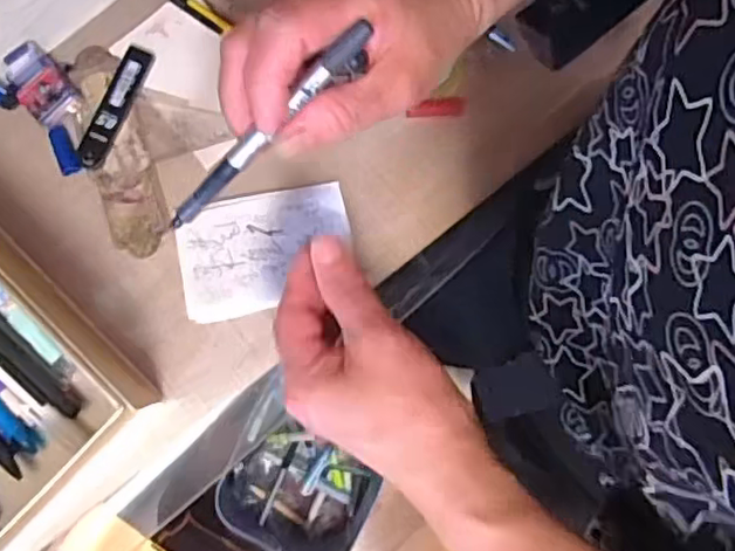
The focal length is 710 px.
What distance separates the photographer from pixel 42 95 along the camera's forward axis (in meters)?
0.420

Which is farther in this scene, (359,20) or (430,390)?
(430,390)

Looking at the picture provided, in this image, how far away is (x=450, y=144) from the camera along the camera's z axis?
47.6 cm

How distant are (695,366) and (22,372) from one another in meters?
0.345

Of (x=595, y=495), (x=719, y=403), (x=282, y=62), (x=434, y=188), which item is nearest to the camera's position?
(x=719, y=403)

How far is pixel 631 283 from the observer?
9.68 inches

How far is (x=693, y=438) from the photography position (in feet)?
0.745

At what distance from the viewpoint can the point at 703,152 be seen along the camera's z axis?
0.201 metres

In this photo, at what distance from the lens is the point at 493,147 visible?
0.478 metres

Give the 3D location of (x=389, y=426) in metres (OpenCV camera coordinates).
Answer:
(0.008, 0.062, 0.306)

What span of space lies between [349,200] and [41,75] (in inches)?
8.31

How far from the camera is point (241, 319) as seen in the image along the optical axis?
439 mm

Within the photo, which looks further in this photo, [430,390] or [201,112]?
[201,112]

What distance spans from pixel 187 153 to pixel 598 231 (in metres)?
0.257

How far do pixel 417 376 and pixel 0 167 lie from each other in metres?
0.302

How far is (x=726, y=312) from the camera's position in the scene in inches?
7.87

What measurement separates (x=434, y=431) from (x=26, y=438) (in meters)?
0.248

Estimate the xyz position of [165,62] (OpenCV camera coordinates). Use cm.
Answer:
(-13.3, -14.1, 44.9)

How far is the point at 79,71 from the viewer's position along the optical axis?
436mm

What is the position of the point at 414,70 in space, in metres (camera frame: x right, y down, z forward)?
(0.019, -0.085, 0.294)

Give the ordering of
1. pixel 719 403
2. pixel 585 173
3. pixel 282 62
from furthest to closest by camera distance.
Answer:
1. pixel 585 173
2. pixel 282 62
3. pixel 719 403

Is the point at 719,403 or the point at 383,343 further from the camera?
the point at 383,343

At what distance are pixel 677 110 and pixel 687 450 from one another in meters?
0.102
